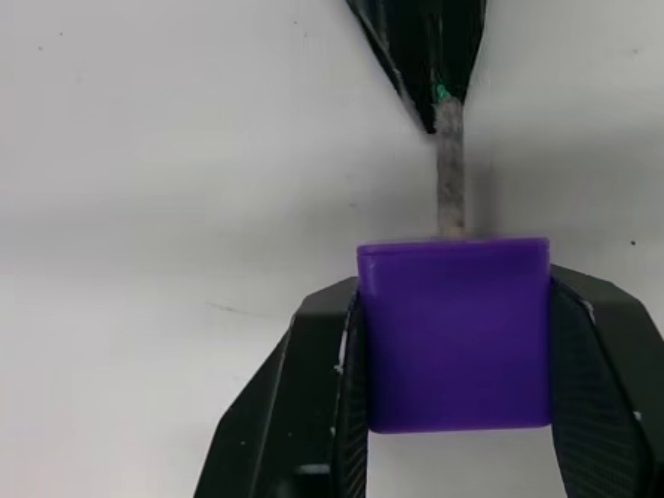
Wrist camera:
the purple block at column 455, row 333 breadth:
26 millimetres
